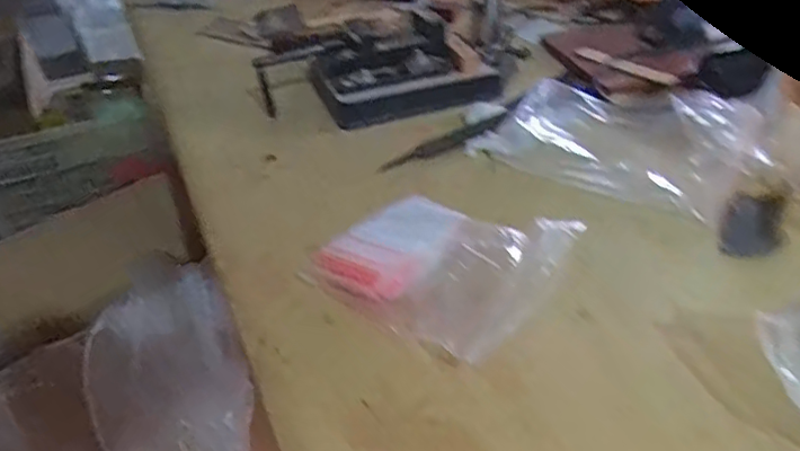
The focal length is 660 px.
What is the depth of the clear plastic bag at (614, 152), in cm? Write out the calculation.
Edges: (468, 144), (720, 215)
Physical size ≈ 26.4 cm
Apparent size = sqrt((720 - 468)^2 + (215 - 144)^2) = 262 px
Distance = focal length * physical size / apparent size = 660 * 26.4 / 262 = 66.5 cm
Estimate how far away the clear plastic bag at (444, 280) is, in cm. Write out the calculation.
Edges: (303, 274), (585, 226)
Physical size ≈ 22.1 cm
Apparent size = sqrt((585 - 303)^2 + (274 - 226)^2) = 286 px
Distance = focal length * physical size / apparent size = 660 * 22.1 / 286 = 51.0 cm
